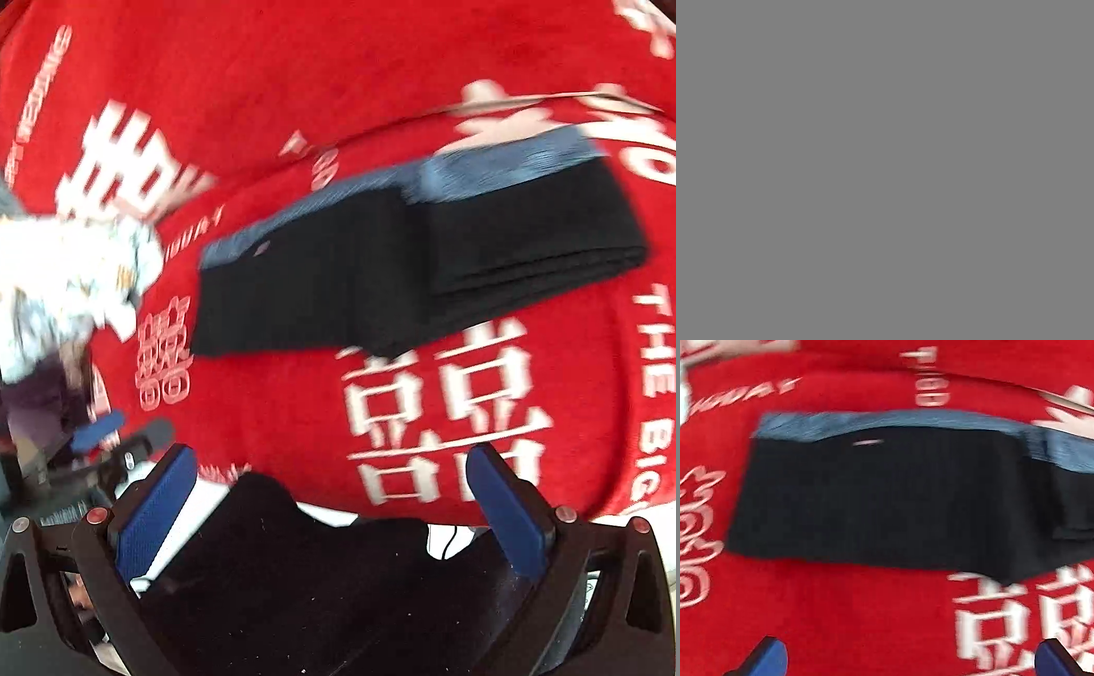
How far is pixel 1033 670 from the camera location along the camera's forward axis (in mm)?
281

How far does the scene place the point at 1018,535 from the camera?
0.293 meters

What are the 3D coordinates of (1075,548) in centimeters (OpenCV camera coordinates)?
(21.8, 4.1, 29.8)

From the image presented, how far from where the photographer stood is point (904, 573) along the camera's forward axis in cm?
31.1

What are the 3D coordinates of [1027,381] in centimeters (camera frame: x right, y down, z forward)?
(20.8, -20.3, 39.9)

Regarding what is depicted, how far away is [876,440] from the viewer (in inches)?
13.73

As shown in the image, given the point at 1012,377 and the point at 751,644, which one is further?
the point at 1012,377

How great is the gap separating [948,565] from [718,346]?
1.479 feet

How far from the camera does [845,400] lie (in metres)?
0.396

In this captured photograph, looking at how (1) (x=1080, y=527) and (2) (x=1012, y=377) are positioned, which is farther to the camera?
(2) (x=1012, y=377)

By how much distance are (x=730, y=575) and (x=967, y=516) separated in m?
0.270

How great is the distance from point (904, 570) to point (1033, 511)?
160mm

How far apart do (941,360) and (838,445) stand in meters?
0.195

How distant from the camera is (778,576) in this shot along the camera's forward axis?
308 mm

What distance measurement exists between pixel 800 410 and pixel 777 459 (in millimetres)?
87

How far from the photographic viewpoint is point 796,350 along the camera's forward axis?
1.328ft

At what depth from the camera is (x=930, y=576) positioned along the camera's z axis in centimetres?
30.9

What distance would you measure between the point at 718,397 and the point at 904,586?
0.378 m

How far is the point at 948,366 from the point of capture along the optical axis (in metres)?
0.397

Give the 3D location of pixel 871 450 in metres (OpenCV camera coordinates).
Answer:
(-0.018, -0.066, 0.343)
